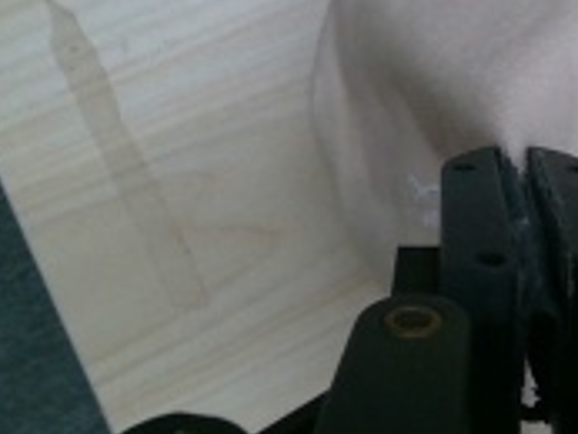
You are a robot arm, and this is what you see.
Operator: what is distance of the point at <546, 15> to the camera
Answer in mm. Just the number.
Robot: 144
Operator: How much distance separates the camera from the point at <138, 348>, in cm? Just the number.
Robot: 20.3
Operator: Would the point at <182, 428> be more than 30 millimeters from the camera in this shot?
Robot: yes
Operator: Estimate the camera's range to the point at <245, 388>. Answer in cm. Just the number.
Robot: 19.8
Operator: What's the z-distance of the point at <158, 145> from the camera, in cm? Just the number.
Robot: 20.1
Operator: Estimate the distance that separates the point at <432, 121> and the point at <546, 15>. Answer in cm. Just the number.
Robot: 3.3
